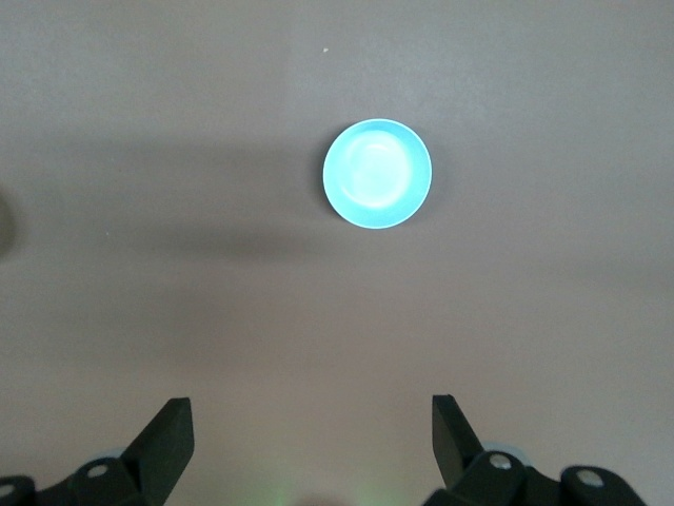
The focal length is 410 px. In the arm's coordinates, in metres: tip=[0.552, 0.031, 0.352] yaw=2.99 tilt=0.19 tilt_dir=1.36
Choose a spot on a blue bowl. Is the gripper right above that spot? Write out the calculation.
Blue bowl: at (377, 162)
Going straight down, the gripper lands at: (330, 215)
Offset right in the picture ≈ 0.055 m
Offset up in the picture ≈ 0.063 m
Picture right, in the arm's axes = (cos(yaw), sin(yaw)) = (cos(2.99), sin(2.99)) = (-0.989, 0.151)
Picture up, in the arm's axes = (-sin(yaw), cos(yaw)) = (-0.151, -0.989)
Move = offset right × picture right + offset up × picture up = 0.055 × (-0.989, 0.151) + 0.063 × (-0.151, -0.989) = (-0.064, -0.054) m
New position = tip + move = (0.552, 0.031) + (-0.064, -0.054) = (0.488, -0.023) m
Length of the move = √((-0.064)² + (-0.054)²) = 0.084 m
Lined up (within 0.02 m)? 0.084 ≥ 0.02, so no
